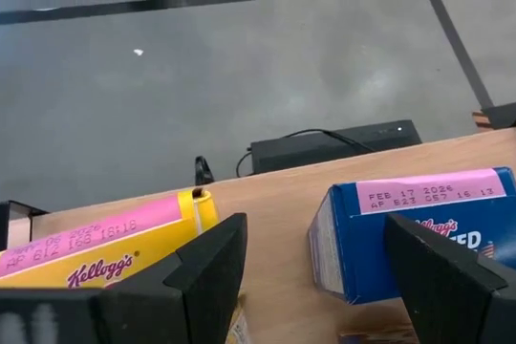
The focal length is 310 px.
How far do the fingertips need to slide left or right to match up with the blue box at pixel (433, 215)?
right 41 millimeters
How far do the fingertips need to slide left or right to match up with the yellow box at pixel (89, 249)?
left 74 millimeters
